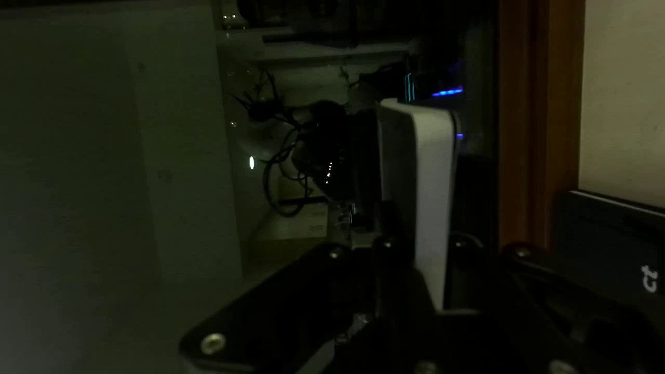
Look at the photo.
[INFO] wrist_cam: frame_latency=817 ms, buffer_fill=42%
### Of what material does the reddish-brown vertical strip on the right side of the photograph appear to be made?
The reddish-brown strip appears to be made of wood.

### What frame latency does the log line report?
The log line reports a frame latency of 817 ms.

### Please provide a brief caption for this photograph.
Dimly lit, cluttered room viewed past a gripper

### Now determine: the surface at (2, 157) or the spot at pixel (597, 244), which is farther from the camera?
the surface at (2, 157)

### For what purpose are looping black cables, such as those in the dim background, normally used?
Carrying power or data

